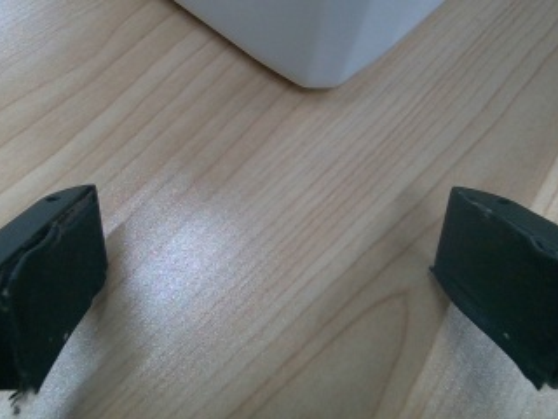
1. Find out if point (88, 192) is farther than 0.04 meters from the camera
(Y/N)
Y
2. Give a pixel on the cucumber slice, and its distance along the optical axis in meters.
This image doesn't seem to have a cucumber slice in it.
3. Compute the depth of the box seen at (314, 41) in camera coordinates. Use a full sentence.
The distance between the lens and the box seen at (314, 41) is 0.104 meters.
